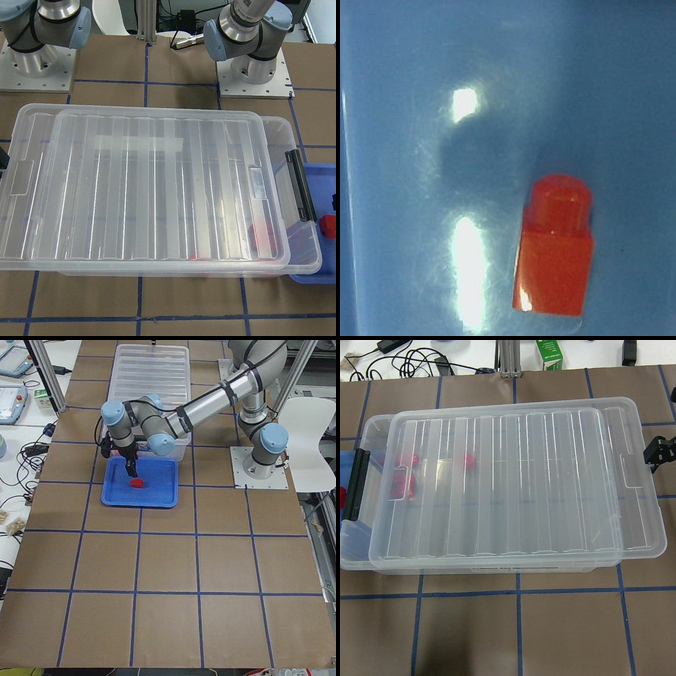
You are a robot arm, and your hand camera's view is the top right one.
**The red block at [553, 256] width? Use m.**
0.030 metres

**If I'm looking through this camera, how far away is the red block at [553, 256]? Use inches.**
8.1 inches

